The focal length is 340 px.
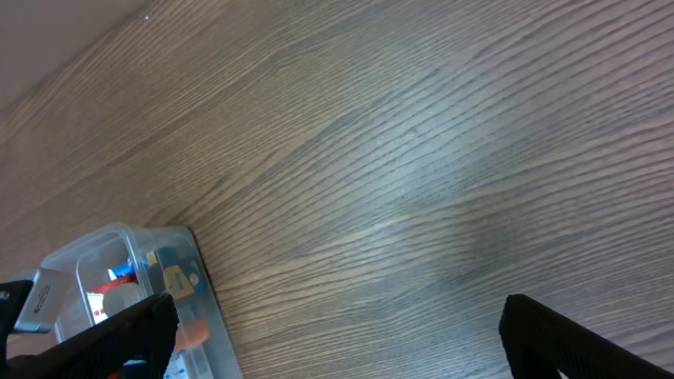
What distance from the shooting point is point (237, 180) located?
406 millimetres

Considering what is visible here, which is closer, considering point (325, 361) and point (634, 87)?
point (634, 87)

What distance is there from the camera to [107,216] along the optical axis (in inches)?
18.42

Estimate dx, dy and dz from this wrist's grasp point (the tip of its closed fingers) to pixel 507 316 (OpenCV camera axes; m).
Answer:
(0.048, 0.000, -0.002)

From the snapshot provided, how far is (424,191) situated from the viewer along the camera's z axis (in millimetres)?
343

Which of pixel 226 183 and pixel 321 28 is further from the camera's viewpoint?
pixel 226 183

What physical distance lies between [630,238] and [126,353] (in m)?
0.372

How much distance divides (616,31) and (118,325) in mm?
401

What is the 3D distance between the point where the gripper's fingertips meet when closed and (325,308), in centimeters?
29.6

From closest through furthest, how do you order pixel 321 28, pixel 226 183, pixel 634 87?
1. pixel 634 87
2. pixel 321 28
3. pixel 226 183

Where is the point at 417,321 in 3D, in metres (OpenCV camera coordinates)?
(0.085, 0.135, 0.345)

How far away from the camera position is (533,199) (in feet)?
1.029

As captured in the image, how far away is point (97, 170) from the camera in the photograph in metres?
0.474

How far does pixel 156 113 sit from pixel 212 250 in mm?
194

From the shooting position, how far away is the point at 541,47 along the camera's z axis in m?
0.311

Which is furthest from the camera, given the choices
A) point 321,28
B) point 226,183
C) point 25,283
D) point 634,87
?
point 226,183

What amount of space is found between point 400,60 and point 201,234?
308mm

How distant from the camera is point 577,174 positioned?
0.303m

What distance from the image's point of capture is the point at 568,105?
305mm

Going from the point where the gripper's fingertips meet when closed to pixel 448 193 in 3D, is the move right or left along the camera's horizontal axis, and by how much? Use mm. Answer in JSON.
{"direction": "right", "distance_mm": 112}

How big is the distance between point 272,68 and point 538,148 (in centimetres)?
29.0

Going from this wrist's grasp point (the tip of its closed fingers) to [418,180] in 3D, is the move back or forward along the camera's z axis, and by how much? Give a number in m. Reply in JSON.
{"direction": "forward", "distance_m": 0.250}

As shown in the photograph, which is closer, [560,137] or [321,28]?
[560,137]

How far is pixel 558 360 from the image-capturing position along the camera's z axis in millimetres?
72

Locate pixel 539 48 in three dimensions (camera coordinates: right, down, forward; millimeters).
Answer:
(189, -128, 311)

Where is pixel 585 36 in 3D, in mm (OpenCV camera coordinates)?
(223, -135, 300)

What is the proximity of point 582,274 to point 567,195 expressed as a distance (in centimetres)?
7.2
